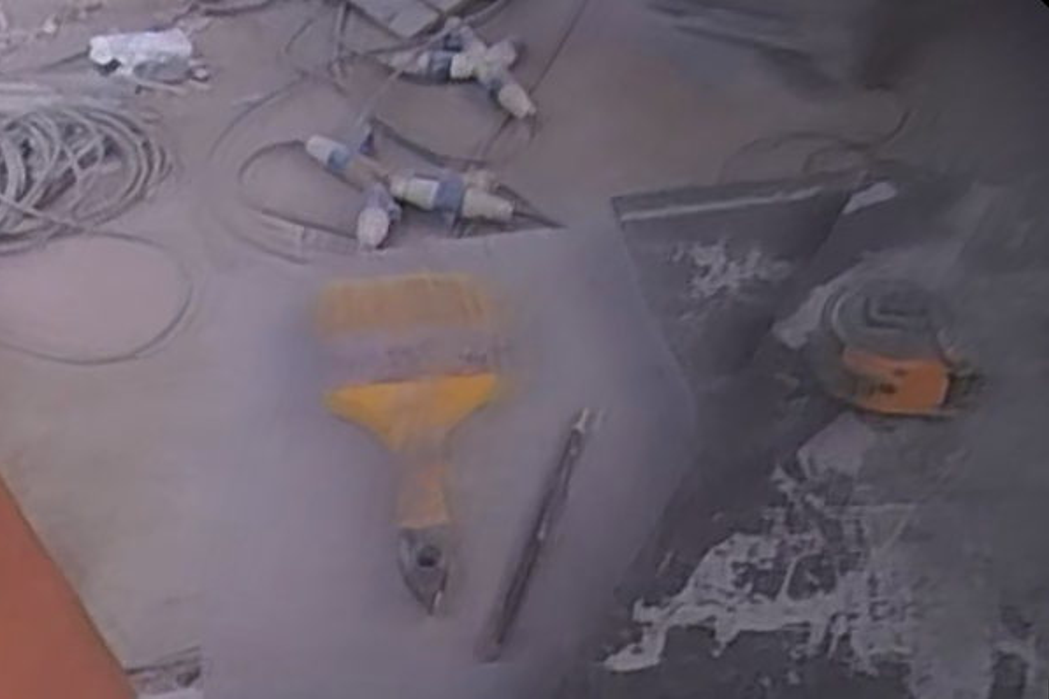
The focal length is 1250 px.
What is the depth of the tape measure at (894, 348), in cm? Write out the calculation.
Opposite edges: (812, 370), (977, 370)
True size across the line of sight: about 8.3 cm
Apparent size = 977 - 812 = 165 px
Distance = focal length * true size / apparent size = 1250 * 8.3 / 165 = 62.9 cm
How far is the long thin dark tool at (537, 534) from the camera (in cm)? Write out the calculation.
Opposite edges: (589, 407), (487, 662)
True size across the line of sight: about 13.8 cm
Apparent size = sqrt((589 - 487)^2 + (662 - 407)^2) = 275 px
Distance = focal length * true size / apparent size = 1250 * 13.8 / 275 = 62.7 cm
